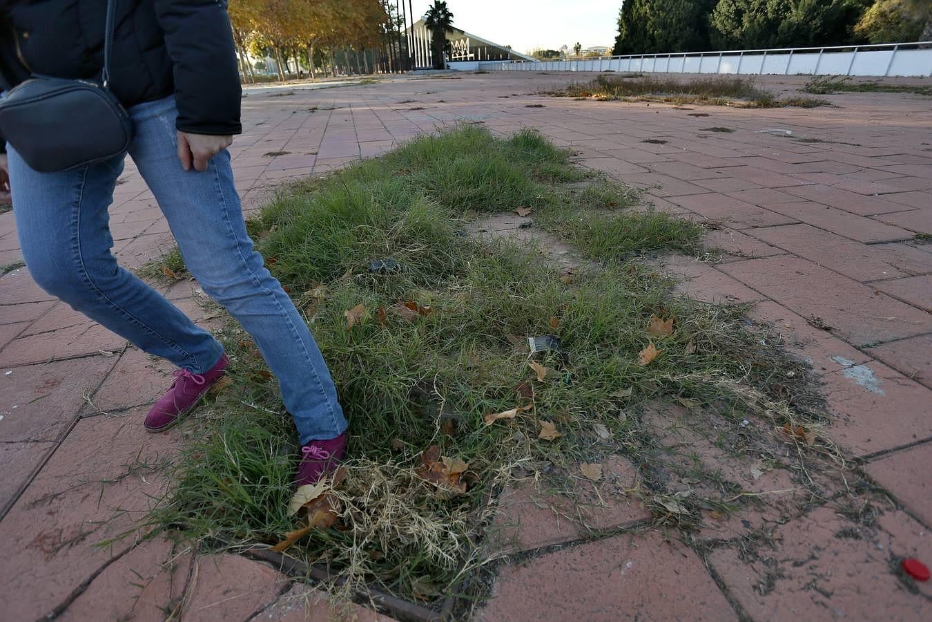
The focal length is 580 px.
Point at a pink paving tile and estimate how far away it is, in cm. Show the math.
Pixel: (833, 251)
Opposite edges: (751, 231), (904, 274)
Apparent size = √((904 - 751)² + (274 - 231)²) = 159 px
Real size ≈ 55.7 cm
Distance from the camera = focal length × real size / apparent size = 580 × 55.7 / 159 = 203.2 cm
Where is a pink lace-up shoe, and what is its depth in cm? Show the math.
Pixel: (183, 395)
Opposite edges: (146, 428), (226, 356)
Apparent size = √((226 - 146)² + (428 - 356)²) = 108 px
Real size ≈ 25.4 cm
Distance from the camera = focal length × real size / apparent size = 580 × 25.4 / 108 = 136.4 cm
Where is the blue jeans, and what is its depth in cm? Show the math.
Pixel: (203, 248)
Opposite edges: (10, 147), (346, 421)
Apparent size = √((346 - 10)² + (421 - 147)²) = 434 px
Real size ≈ 81.4 cm
Distance from the camera = focal length × real size / apparent size = 580 × 81.4 / 434 = 108.8 cm
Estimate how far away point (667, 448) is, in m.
1.202
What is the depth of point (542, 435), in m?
1.227
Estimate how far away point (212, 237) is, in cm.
104.4
